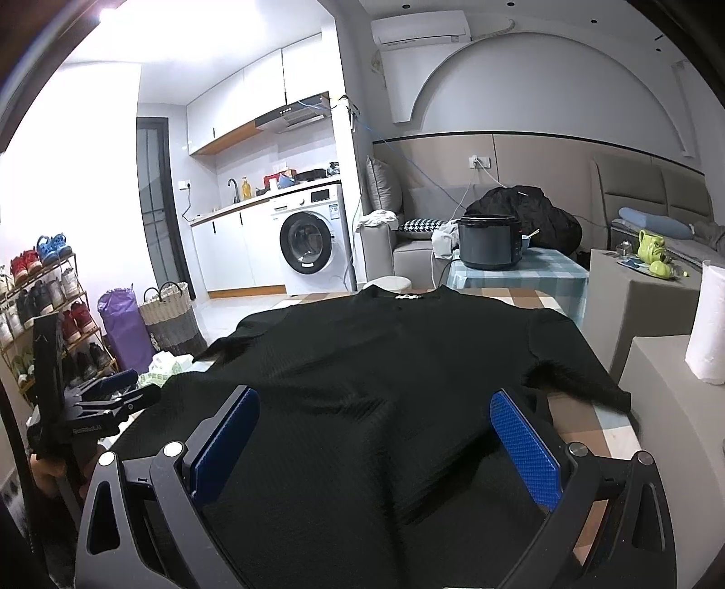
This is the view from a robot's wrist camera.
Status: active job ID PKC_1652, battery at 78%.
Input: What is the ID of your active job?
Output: The active job ID is PKC_1652.
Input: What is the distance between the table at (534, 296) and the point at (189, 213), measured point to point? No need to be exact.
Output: 12 ft
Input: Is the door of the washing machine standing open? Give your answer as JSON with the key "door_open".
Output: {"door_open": false}
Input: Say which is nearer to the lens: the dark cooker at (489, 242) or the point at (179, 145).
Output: the dark cooker at (489, 242)
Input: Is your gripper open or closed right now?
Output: My gripper is open, with its two fingers wide apart.
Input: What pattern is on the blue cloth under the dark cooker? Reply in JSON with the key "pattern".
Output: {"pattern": "checked"}
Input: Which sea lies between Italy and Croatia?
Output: The Adriatic Sea
